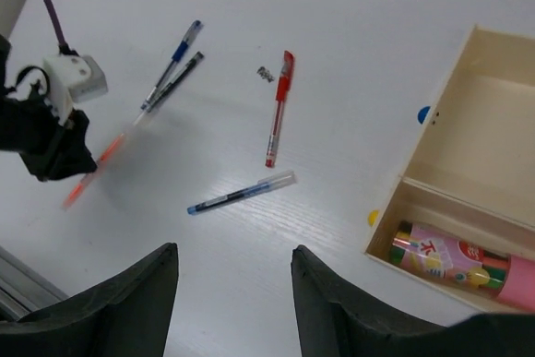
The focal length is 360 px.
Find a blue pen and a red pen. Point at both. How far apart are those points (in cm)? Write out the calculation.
Blue pen: at (240, 192), depth ≈ 44.0 cm
Red pen: at (278, 107), depth ≈ 44.4 cm
Difference across the image ≈ 11.4 cm
Depth difference = 44.4 − 44.0 = 0.4 cm
Total distance = √(difference across the image² + depth difference²) = √(11.4² + 0.4²) = 11.4 cm
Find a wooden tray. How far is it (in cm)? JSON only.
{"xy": [447, 196], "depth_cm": 29.7}
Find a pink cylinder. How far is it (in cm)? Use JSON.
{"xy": [462, 264], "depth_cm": 30.6}
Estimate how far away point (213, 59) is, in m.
0.497
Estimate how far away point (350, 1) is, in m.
0.438
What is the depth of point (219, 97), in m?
0.482
